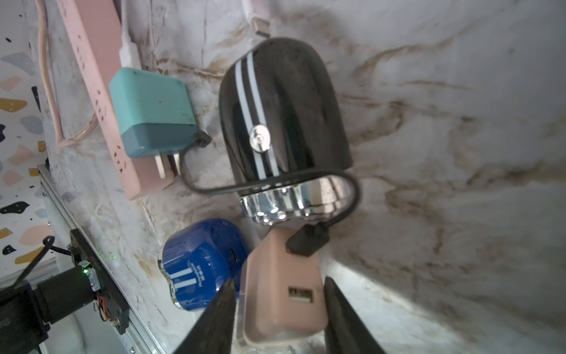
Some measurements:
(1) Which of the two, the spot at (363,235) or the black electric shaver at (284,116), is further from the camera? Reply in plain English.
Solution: Comparing the black electric shaver at (284,116) and the spot at (363,235), the more distant object is the spot at (363,235).
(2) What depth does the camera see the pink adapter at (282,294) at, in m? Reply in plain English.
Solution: The pink adapter at (282,294) lies at roughly 0.073 m from the camera.
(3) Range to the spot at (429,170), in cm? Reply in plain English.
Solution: Measured from the camera, the spot at (429,170) is 7.8 cm away.
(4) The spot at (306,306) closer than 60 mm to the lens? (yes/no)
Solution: No
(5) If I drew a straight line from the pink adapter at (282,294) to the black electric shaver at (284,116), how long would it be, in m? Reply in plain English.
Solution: The estimated distance from the black electric shaver at (284,116) to the pink adapter at (282,294) is 0.061 m.
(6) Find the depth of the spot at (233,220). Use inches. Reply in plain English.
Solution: The spot at (233,220) is at a depth of 5.7 in.
